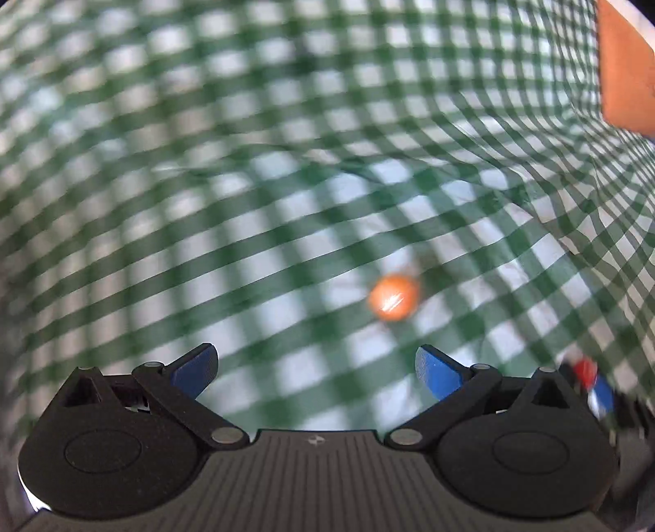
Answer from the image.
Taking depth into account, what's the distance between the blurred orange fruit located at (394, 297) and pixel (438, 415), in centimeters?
It's about 18.6 cm.
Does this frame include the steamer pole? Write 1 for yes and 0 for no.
0
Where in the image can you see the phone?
I don't see the phone anywhere in the frame.
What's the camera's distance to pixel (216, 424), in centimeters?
Around 6.4 cm.
